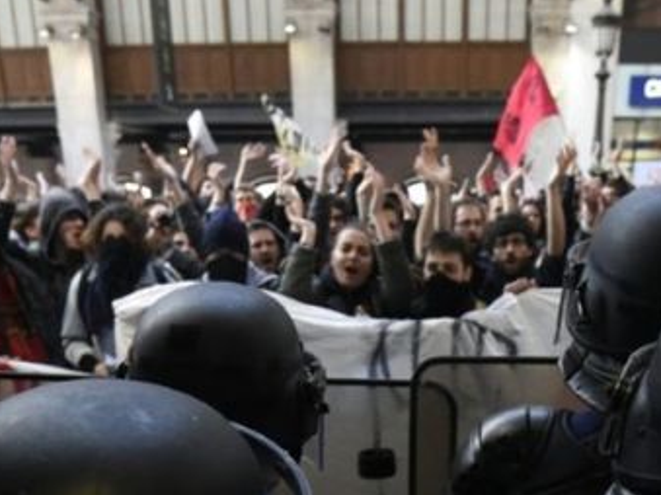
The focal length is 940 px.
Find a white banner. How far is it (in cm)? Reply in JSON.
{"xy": [394, 334], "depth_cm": 190.8}
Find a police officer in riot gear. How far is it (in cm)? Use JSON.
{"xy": [285, 412], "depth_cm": 122.6}
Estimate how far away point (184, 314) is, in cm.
120.9
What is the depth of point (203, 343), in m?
1.186
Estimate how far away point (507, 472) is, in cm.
130.4
